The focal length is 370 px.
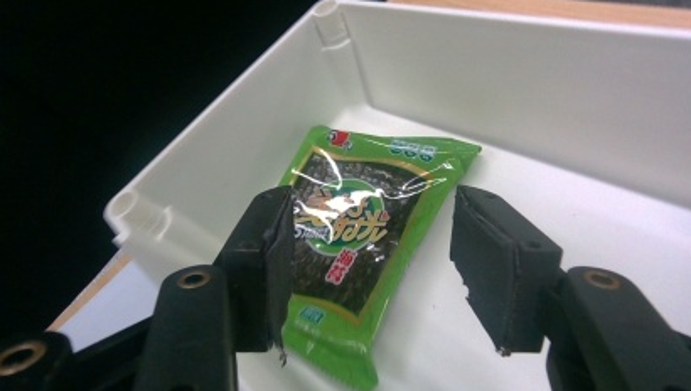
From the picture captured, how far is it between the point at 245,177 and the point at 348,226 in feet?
0.268

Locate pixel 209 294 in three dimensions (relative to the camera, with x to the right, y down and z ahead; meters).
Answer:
(-0.025, 0.018, 0.066)

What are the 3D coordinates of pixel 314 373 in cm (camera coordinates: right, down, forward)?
(-1.6, 8.9, 18.3)

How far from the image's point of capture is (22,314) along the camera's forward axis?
0.825 metres

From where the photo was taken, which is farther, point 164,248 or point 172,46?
point 172,46

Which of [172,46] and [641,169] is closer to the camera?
[641,169]

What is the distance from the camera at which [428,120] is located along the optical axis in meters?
0.250

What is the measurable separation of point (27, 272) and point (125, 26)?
590 mm

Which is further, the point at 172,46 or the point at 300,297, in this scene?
the point at 172,46

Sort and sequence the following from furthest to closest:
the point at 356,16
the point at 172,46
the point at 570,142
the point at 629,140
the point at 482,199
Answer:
1. the point at 172,46
2. the point at 356,16
3. the point at 570,142
4. the point at 629,140
5. the point at 482,199

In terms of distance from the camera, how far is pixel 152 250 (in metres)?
0.187

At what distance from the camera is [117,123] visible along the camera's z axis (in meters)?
0.846

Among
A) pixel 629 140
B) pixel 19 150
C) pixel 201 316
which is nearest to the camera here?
pixel 201 316

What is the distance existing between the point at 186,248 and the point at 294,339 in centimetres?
8.5

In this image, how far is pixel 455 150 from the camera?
0.691 feet

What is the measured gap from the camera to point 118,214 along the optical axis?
185 millimetres

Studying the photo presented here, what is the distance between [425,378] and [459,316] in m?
0.033

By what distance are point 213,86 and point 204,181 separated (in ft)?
2.729

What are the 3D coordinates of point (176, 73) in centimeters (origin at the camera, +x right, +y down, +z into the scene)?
(-41.6, -30.0, 89.0)

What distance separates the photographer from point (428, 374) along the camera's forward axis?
16.8cm

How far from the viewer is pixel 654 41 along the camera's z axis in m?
0.139

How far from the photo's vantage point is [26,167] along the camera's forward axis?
2.499 ft

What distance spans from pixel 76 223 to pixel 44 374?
1.003m
